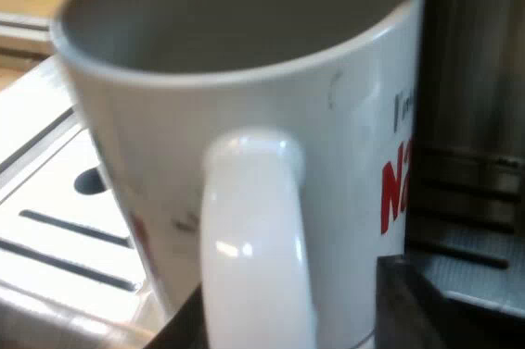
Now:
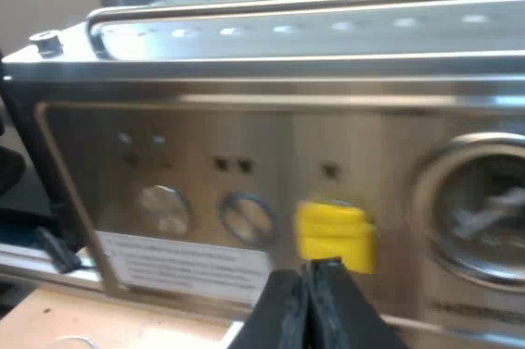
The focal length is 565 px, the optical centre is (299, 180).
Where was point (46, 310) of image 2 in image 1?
out of view
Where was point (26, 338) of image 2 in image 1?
out of view
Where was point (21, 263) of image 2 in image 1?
out of view
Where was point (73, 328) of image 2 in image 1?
out of view
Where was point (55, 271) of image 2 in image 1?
out of view
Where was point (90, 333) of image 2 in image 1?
out of view
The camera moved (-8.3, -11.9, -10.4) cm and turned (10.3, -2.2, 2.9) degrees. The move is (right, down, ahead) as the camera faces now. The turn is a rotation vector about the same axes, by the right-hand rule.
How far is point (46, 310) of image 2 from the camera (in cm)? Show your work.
In image 1: out of view, so can't triangulate
Depth by eye ≈ 58.1 cm
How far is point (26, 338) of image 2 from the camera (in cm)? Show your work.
In image 1: out of view, so can't triangulate
Depth by eye ≈ 54.8 cm
